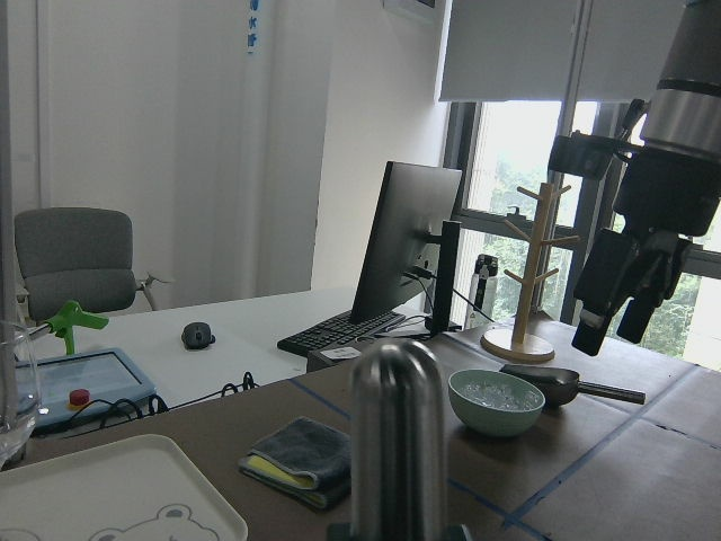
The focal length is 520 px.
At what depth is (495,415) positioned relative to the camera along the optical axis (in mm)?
680

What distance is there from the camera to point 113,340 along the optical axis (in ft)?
3.689

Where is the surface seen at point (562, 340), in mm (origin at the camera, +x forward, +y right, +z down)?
(1166, 449, 150)

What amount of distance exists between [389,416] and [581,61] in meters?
1.304

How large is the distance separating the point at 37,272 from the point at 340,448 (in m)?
1.783

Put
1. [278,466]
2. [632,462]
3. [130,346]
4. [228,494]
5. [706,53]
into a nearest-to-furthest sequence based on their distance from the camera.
[706,53] → [228,494] → [278,466] → [632,462] → [130,346]

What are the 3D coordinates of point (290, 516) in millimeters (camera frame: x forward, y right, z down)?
(518, -70, 240)

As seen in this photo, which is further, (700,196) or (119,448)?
(119,448)

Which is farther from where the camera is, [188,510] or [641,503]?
[641,503]

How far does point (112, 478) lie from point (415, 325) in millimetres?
949

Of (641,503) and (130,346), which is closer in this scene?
(641,503)

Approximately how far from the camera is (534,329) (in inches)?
48.14

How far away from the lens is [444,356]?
99.4 cm

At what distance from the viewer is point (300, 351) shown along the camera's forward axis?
1.179m

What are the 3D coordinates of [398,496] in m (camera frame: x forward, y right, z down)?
(0.097, 0.007, 0.041)

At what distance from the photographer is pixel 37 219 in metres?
1.927

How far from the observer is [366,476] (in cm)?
10.0

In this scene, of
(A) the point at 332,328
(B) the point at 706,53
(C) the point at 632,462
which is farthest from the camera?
(A) the point at 332,328

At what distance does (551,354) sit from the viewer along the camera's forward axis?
105.2cm

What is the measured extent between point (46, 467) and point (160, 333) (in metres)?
0.691

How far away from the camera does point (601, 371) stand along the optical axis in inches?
39.76

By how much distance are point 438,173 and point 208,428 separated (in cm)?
76.6

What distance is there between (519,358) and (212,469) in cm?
65.5
